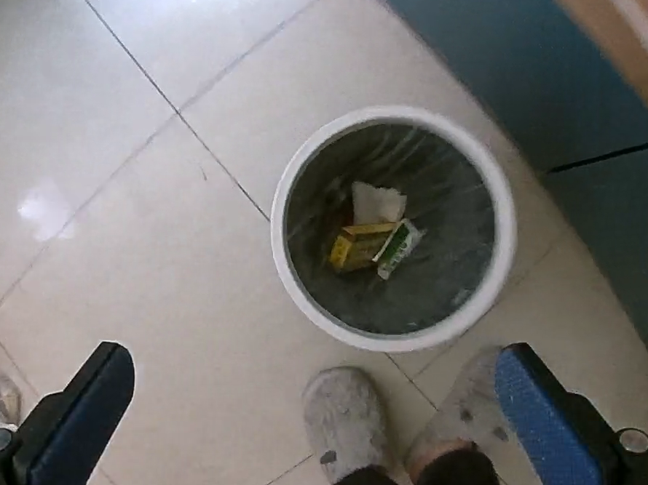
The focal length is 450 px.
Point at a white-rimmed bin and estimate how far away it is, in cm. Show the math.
Location: (503, 233)
Edges: (393, 105), (393, 353)
Span in pixels = 353 - 105 = 248 px
Actual span ~ 25.2 cm
Distance = focal length * actual span / span in pixels = 450 * 25.2 / 248 = 45.7 cm
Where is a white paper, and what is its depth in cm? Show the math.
Location: (377, 203)
Edges: (353, 203), (406, 200)
Span in pixels = sqrt((406 - 353)**2 + (203 - 200)**2) = 53 px
Actual span ~ 7.3 cm
Distance = focal length * actual span / span in pixels = 450 * 7.3 / 53 = 62.0 cm
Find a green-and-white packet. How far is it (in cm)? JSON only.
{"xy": [399, 249], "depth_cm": 60.6}
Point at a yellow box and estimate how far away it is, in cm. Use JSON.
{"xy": [355, 249], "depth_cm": 58.1}
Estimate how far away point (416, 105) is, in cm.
68.6
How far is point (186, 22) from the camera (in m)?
0.708
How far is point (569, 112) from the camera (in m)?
0.408
